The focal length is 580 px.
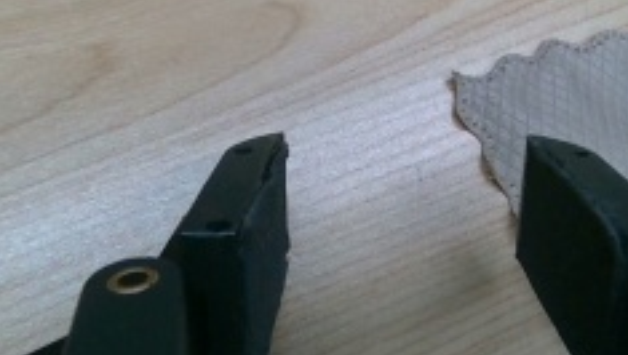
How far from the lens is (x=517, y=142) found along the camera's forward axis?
0.12 m

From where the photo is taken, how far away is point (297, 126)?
4.80 inches

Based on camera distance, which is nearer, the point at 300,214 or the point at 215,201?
the point at 215,201

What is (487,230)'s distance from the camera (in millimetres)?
117

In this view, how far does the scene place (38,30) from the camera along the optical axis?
125 millimetres

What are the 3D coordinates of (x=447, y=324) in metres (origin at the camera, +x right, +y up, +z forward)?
(0.025, -0.028, 0.109)

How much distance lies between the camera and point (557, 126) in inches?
4.96

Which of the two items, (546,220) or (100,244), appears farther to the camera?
(100,244)

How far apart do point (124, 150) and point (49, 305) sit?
31 millimetres

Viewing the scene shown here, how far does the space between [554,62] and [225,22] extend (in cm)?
7.7

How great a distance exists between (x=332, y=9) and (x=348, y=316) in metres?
0.07

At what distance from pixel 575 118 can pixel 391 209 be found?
0.160 ft

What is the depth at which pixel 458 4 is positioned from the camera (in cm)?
13.8

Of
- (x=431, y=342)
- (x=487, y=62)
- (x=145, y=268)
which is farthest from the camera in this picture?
(x=487, y=62)

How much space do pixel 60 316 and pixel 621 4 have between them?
5.77 inches

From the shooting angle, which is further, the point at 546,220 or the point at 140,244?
the point at 140,244

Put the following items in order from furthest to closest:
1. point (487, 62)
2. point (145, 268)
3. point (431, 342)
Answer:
point (487, 62)
point (431, 342)
point (145, 268)

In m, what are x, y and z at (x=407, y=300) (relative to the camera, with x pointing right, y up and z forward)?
(0.018, -0.023, 0.110)

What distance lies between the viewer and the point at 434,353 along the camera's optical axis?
0.351ft

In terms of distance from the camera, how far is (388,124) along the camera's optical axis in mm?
124

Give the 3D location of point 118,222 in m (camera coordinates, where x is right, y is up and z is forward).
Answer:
(-0.036, -0.008, 0.111)

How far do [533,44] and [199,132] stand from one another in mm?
81

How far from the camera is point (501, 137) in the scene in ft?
0.41
